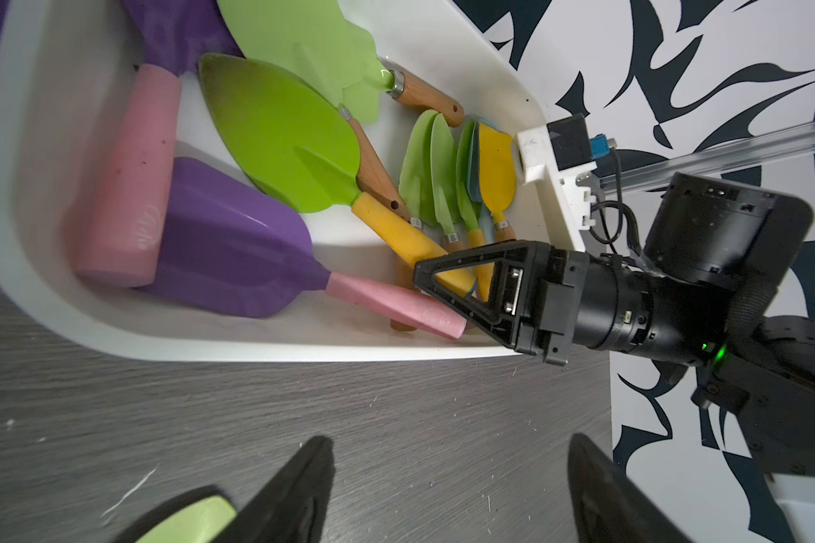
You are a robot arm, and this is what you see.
Is the pink handle @ x=118, y=250 positioned less than 20 cm from the arm's fingertips?
yes
Along the tool's pointing axis, how far past the tip is the storage box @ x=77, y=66? Give it in centimetres.
11.3
Q: in the gripper's own frame, how should the end effector translate to align with the storage box? Give it in centimetres. Use signs: + is right and down.
[-17.3, -10.2]
